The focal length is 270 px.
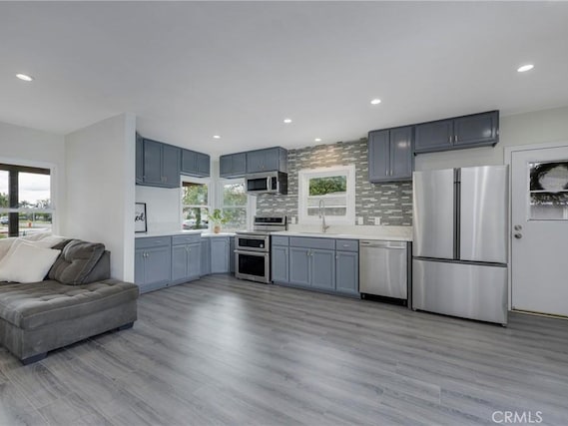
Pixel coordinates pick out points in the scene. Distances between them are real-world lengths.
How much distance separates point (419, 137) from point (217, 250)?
3.98 metres

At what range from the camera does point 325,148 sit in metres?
4.92

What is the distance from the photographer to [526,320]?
326 centimetres

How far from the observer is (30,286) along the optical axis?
2.72 meters

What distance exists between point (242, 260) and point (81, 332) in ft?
9.25

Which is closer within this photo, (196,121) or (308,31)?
(308,31)

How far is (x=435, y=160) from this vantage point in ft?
13.0

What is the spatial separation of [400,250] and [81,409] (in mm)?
3538

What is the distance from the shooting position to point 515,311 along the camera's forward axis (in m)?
3.53

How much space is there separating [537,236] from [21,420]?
510 cm

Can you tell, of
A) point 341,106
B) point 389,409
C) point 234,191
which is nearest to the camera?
point 389,409

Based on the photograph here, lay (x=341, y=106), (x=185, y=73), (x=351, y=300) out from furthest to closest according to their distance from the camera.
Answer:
(x=351, y=300), (x=341, y=106), (x=185, y=73)

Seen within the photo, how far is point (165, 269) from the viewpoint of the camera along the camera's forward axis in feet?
14.0

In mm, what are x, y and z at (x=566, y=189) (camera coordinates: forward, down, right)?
(3379, -284, 3326)

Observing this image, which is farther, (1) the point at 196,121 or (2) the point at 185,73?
(1) the point at 196,121

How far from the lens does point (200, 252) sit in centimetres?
496

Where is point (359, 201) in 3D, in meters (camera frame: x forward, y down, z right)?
(4.57, -0.20, 1.24)

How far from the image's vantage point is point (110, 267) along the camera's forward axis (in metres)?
3.31

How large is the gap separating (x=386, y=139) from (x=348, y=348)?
9.52 feet

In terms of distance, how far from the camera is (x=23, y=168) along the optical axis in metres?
3.75

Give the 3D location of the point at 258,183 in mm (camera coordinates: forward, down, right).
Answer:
(5141, -570, -507)

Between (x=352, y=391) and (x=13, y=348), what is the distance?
273 cm

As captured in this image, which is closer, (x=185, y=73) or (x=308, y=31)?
(x=308, y=31)
